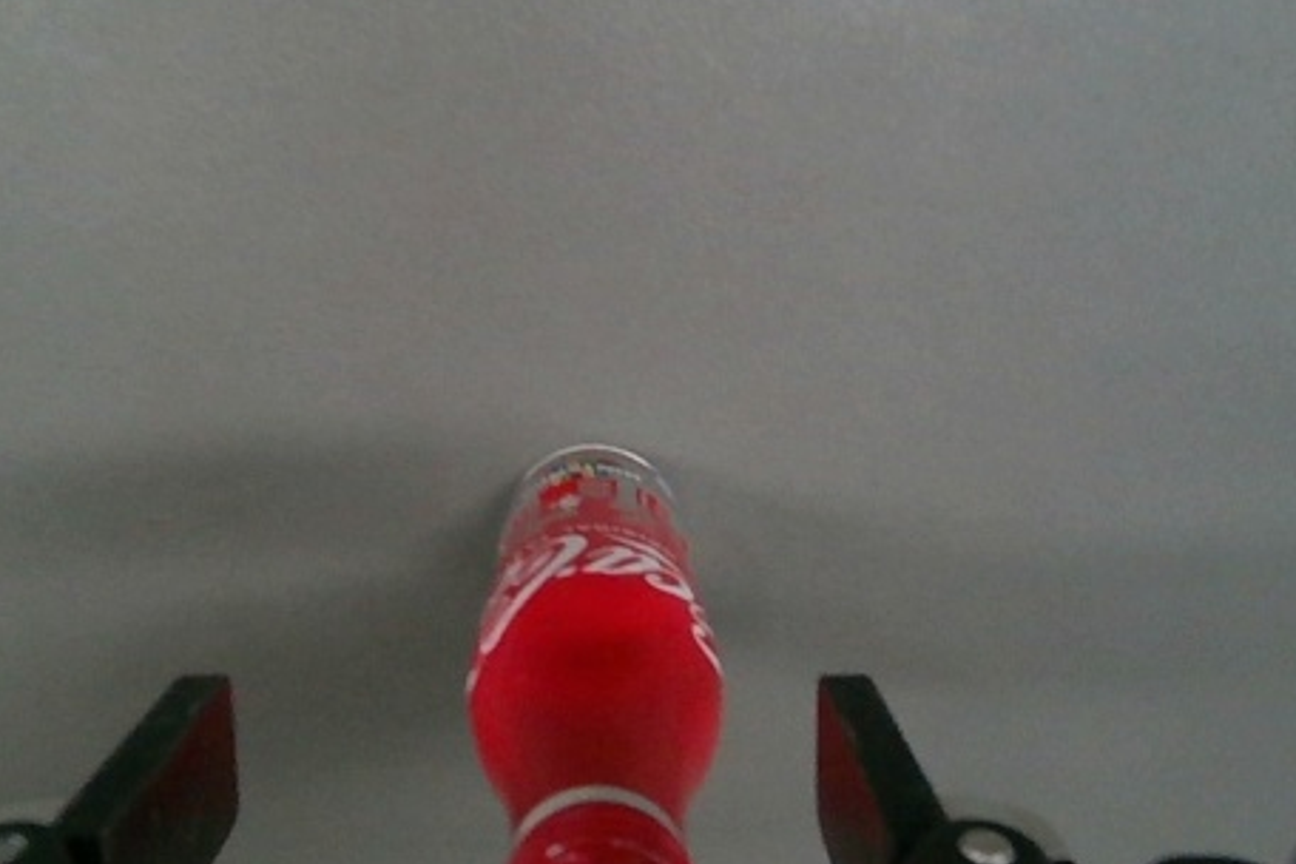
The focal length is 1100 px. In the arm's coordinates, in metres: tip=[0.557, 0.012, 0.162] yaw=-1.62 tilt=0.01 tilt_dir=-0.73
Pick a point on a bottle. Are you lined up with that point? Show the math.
Bottle: at (598, 666)
Spot straight below the gripper: (548, 439)
Error right in the picture ≈ 0.013 m
Error up in the picture ≈ -0.010 m
Picture right, in the arm's axes = (cos(yaw), sin(yaw)) = (cos(-1.62), sin(-1.62)) = (-0.049, -0.999)
Picture up, in the arm's axes = (-sin(yaw), cos(yaw)) = (0.999, -0.049)
Move = error right × picture right + error up × picture up = 0.013 × (-0.049, -0.999) + (-0.010) × (0.999, -0.049) = (-0.011, -0.012) m
Target = tip + move = (0.557, 0.012) + (-0.011, -0.012) = (0.546, 0.000) m
Distance to move = √((-0.011)² + (-0.012)²) = 0.016 m
Lined up (within 0.02 m)? 0.016 < 0.02, so yes
